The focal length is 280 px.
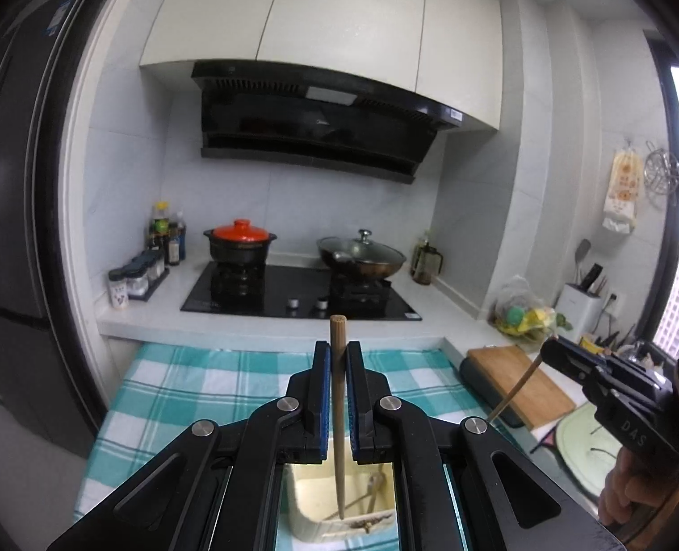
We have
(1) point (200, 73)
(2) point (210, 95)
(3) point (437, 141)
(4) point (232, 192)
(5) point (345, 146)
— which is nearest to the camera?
(1) point (200, 73)

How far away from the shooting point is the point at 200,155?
93.7 cm

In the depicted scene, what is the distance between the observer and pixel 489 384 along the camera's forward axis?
22.22 inches

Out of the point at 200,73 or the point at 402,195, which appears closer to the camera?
the point at 200,73

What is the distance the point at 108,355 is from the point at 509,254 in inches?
52.56

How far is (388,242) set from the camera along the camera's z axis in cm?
126.5

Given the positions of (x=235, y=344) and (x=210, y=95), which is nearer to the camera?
(x=235, y=344)

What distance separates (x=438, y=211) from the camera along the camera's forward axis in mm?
1215

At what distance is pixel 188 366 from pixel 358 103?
35.86 inches

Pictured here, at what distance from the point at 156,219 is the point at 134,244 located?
0.464 feet

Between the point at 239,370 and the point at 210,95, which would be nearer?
the point at 239,370

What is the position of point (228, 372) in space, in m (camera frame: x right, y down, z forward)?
(-0.252, 0.221, 0.568)

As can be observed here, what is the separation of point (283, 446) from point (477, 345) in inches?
32.78

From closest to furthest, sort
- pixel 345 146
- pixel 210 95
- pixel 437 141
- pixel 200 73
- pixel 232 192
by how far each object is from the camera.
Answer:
pixel 200 73 < pixel 210 95 < pixel 345 146 < pixel 232 192 < pixel 437 141

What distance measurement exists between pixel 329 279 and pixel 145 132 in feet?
2.910

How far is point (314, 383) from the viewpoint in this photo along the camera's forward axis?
0.082m

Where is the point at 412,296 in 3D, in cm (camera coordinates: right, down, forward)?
(28.6, 8.0, 105.5)

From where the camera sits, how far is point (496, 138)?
2.687ft

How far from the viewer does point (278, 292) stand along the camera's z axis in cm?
87.8

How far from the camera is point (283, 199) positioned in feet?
3.582

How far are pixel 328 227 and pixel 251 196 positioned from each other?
355 millimetres

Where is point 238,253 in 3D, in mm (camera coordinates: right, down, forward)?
(-304, -68, 794)

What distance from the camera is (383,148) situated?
3.158 feet
